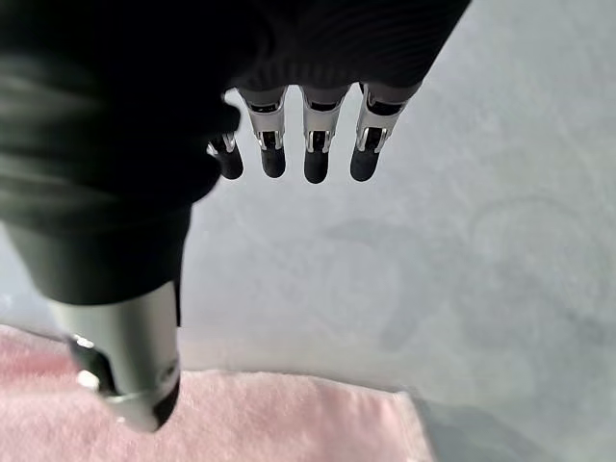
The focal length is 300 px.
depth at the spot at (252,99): 4.2 inches
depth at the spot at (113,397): 3.0 inches
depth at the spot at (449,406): 12.7 inches
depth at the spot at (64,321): 2.6 inches
